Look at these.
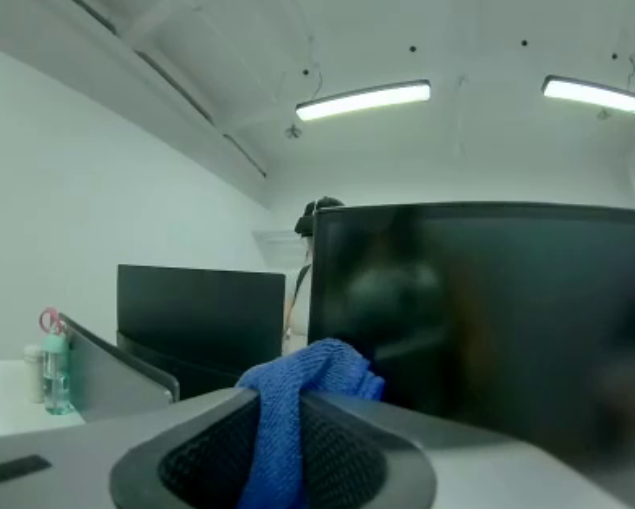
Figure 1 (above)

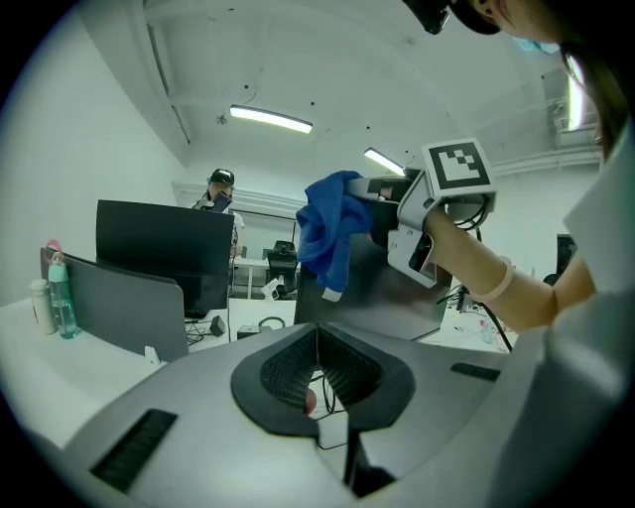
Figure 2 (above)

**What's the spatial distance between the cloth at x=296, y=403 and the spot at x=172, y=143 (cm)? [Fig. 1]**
280.4cm

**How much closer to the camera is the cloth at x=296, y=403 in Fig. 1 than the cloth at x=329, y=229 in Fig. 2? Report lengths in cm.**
10.6cm

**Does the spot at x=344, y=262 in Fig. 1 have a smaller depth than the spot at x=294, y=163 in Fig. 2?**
yes

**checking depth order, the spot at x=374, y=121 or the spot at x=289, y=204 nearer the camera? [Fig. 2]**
the spot at x=374, y=121

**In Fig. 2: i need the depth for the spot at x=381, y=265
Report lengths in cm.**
32.0cm

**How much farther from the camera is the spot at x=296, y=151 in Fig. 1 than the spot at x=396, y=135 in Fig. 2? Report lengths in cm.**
127.6cm

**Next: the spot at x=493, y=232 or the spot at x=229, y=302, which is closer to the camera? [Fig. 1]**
the spot at x=493, y=232

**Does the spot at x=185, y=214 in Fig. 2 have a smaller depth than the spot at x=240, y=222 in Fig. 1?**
yes

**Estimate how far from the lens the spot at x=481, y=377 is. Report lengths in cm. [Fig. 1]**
8.6cm

